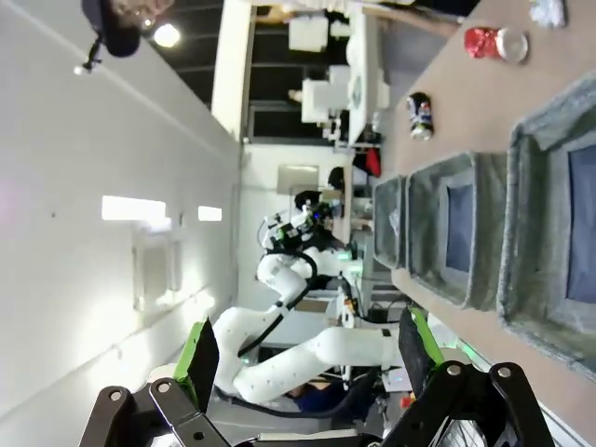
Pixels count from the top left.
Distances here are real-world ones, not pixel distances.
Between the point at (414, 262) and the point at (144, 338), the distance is 9ft.
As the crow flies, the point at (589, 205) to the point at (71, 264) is 8ft.
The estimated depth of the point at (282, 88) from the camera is 19ft.
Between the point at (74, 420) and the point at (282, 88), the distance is 19ft.
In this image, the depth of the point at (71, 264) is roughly 6ft.
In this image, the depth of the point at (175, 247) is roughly 11ft.
